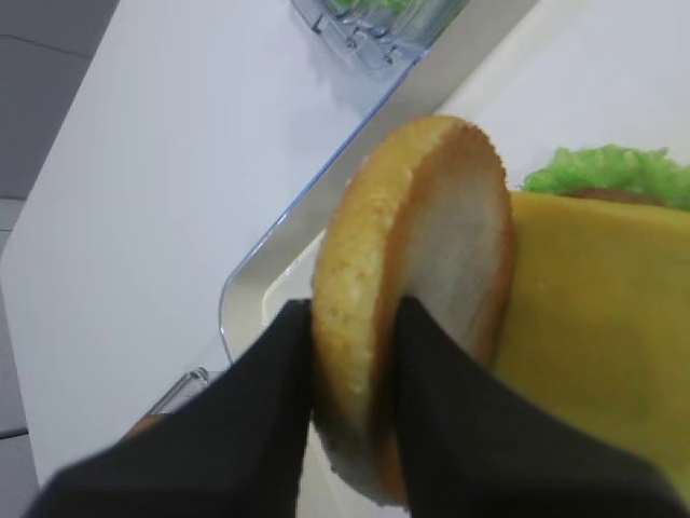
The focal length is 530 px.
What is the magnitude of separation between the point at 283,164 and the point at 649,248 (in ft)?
0.729

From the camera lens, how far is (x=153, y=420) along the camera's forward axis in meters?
0.295

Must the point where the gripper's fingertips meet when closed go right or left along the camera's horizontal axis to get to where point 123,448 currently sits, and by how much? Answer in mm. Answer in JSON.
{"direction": "left", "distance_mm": 27}

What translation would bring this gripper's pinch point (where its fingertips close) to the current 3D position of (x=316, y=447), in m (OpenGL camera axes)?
(-0.017, -0.087, -0.167)

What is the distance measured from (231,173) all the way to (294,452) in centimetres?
28.9

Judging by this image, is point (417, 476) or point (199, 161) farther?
point (199, 161)

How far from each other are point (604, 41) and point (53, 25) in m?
0.767

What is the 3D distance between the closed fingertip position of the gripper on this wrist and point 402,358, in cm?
2.4

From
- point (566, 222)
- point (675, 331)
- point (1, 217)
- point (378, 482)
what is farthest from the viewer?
point (1, 217)

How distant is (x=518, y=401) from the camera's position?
0.075m

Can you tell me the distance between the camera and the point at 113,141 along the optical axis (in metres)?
0.483

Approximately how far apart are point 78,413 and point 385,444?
19.32 inches

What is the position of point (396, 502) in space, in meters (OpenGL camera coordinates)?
(0.011, -0.059, -0.118)

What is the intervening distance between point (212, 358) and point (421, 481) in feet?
0.992

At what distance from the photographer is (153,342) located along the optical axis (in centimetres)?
41.9

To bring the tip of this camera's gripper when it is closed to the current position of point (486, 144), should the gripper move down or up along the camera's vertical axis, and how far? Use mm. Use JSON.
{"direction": "up", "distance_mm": 52}

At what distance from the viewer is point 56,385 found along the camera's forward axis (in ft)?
1.781

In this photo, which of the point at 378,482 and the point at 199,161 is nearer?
the point at 378,482

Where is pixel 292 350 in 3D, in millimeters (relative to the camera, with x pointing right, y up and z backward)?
(-9, -20, -92)

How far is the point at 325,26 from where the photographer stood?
0.675 feet

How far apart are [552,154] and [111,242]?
397 millimetres

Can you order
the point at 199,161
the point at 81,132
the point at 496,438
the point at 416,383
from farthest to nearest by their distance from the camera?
the point at 81,132
the point at 199,161
the point at 416,383
the point at 496,438

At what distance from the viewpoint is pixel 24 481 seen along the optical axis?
0.586 metres

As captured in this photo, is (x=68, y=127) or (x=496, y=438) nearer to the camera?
(x=496, y=438)

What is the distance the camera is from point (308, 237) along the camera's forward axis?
297 millimetres

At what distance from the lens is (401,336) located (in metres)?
0.100

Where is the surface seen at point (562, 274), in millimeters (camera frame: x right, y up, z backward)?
(66, -12, -161)
